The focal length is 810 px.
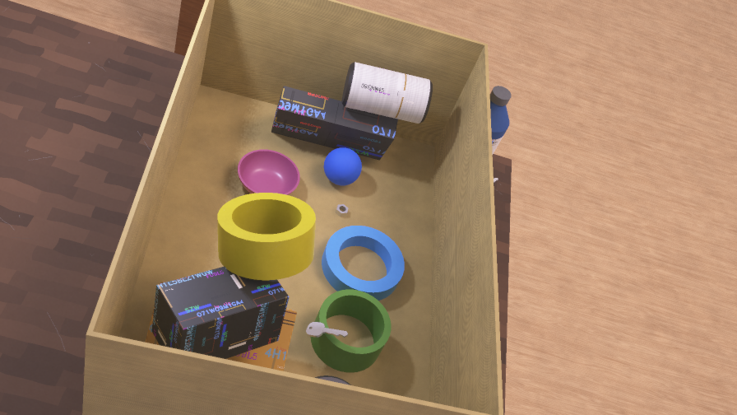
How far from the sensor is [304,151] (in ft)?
4.10

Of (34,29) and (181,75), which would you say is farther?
(34,29)

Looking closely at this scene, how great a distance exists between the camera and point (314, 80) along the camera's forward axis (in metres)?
1.25

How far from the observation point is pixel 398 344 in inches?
42.23

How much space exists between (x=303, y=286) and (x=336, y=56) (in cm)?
35.9

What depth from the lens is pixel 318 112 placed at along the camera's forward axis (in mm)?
1185

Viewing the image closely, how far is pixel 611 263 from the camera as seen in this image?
100.64 inches

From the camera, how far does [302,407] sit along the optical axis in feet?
2.61

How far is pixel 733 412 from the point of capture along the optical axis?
7.591 feet

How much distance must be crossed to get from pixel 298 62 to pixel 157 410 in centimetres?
59.9

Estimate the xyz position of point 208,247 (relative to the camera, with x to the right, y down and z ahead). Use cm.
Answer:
(-21.4, 5.3, 108.6)

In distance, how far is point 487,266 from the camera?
0.93 meters

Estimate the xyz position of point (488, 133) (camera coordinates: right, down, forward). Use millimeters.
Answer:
(156, -96, 1057)

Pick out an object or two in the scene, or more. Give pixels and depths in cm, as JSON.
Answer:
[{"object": "can", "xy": [387, 93], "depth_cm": 115.3}, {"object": "ball", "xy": [342, 166], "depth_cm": 118.3}]

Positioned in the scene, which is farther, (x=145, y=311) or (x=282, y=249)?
(x=145, y=311)

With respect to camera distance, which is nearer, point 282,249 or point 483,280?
point 282,249

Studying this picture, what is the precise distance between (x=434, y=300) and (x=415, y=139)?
1.063 feet

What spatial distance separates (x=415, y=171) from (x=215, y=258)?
373 millimetres
